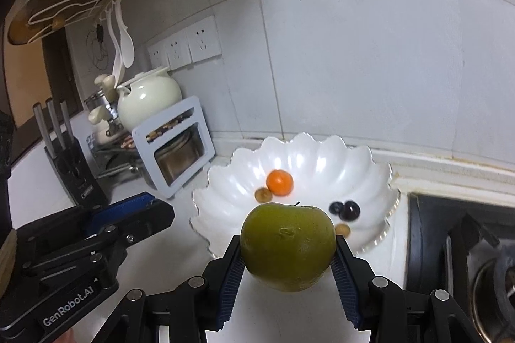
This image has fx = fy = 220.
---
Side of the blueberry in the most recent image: right.
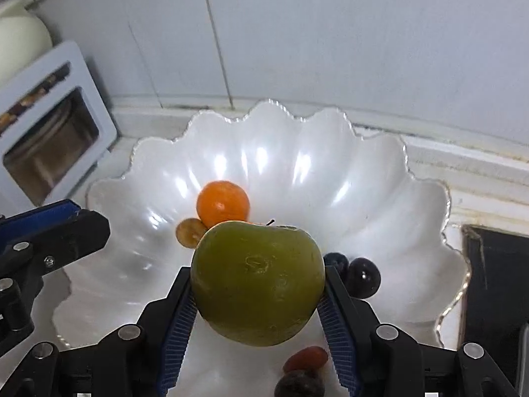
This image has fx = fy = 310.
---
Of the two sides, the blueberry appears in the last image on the right.
